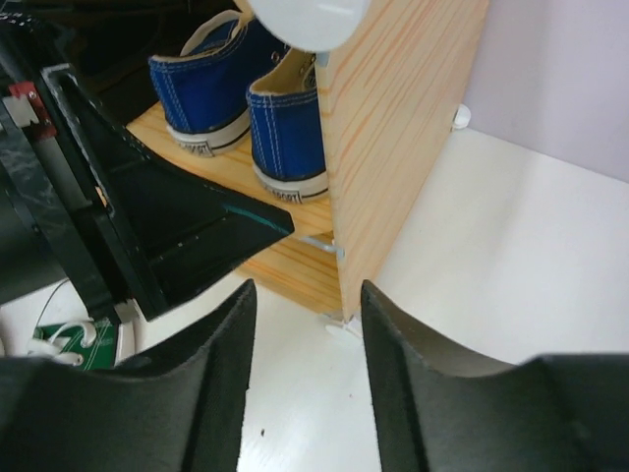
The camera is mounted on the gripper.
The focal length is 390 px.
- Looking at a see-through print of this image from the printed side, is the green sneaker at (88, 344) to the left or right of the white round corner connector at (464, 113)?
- left
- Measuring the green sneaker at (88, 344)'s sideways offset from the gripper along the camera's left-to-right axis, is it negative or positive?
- negative
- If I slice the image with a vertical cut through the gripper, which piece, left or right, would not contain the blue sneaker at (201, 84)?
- right
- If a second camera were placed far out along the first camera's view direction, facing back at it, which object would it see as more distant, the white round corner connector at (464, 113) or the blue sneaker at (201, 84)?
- the blue sneaker
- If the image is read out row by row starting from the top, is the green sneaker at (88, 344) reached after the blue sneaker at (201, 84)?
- yes
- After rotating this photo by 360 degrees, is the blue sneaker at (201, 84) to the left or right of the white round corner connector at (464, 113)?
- left
